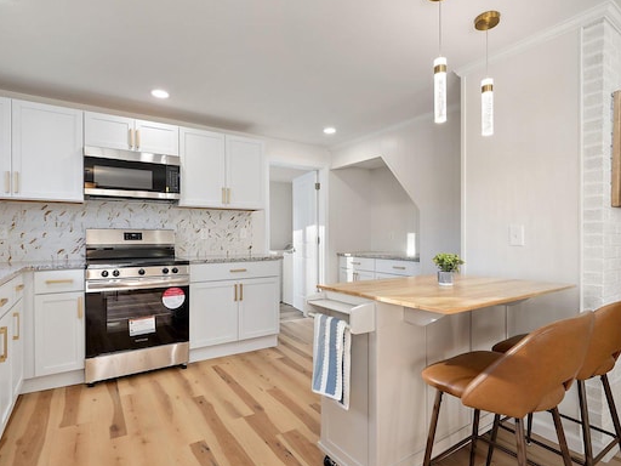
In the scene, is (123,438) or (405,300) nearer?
(405,300)

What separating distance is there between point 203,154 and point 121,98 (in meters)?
0.82

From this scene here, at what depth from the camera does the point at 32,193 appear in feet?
8.83

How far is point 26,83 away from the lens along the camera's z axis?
8.87 feet

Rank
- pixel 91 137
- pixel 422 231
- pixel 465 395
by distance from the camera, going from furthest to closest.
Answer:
pixel 422 231, pixel 91 137, pixel 465 395

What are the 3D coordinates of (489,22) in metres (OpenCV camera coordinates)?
(0.98, -1.16, 1.96)

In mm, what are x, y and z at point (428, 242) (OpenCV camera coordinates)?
(1221, 95, 3661)

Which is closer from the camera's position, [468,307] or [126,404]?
[468,307]

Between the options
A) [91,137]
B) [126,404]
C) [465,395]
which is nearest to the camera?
[465,395]

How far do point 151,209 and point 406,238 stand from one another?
308 cm

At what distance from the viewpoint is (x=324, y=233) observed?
4763 millimetres

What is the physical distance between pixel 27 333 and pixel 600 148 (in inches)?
150

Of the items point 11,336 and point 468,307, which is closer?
point 468,307

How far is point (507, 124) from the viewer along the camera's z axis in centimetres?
227

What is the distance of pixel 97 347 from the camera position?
2715 mm

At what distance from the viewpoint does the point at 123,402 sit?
8.00ft

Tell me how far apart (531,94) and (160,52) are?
2348mm

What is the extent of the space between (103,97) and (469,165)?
9.97 feet

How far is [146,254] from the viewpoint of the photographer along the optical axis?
3.32 m

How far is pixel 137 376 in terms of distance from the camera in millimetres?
2881

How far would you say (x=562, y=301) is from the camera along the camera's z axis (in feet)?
6.71

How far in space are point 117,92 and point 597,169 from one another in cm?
342

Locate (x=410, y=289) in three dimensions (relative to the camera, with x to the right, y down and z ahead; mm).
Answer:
(481, 272, 1701)
